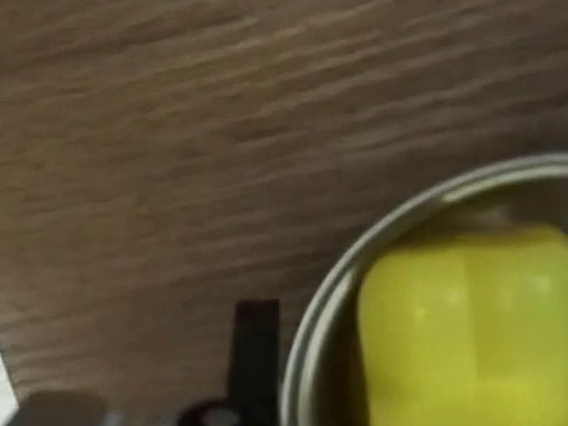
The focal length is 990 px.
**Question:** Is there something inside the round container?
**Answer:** Yes, there is something inside it.

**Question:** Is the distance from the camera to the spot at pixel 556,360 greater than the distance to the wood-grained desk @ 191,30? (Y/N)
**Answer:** N.

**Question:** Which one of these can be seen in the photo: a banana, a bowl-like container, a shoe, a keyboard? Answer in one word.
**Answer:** Container

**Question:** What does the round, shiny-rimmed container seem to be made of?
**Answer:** Silvery metal

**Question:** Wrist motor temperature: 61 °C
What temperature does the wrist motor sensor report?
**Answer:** The wrist motor temperature is 61 °C.

